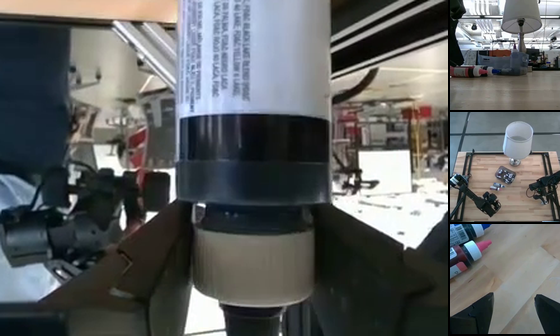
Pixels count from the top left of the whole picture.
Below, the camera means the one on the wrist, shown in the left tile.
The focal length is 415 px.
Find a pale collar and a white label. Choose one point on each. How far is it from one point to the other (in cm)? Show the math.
Pale collar: pixel (254, 264), depth ≈ 8.5 cm
White label: pixel (254, 36), depth ≈ 8.4 cm
Difference across the image ≈ 4.6 cm
Depth difference = 8.5 − 8.4 = 0.1 cm
Total distance = √(difference across the image² + depth difference²) = √(4.6² + 0.1²) = 4.6 cm
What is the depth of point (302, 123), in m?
0.085
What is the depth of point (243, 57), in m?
0.084
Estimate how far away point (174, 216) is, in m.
0.092
